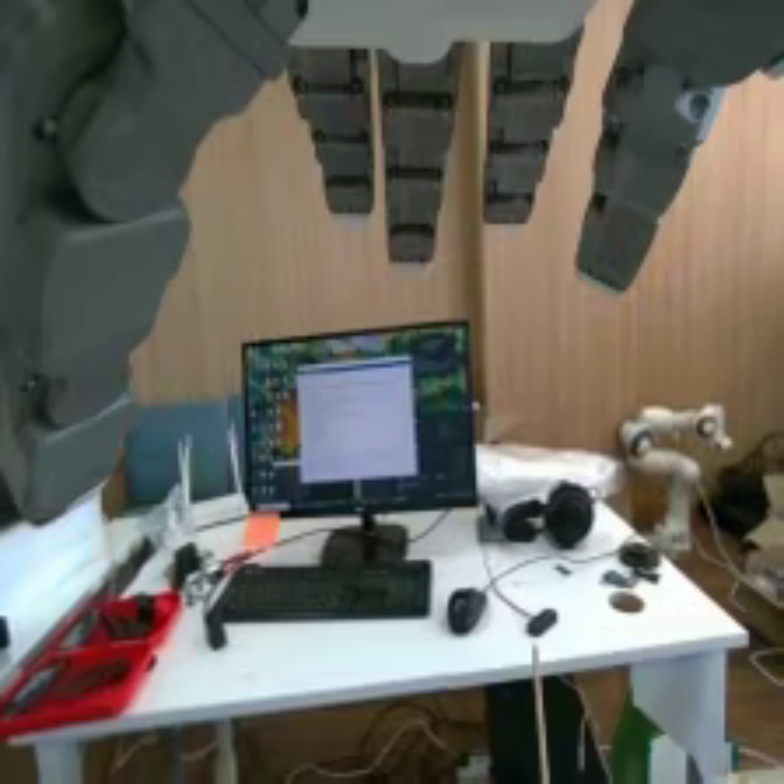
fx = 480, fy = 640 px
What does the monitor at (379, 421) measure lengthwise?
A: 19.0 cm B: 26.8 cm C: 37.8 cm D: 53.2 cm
D
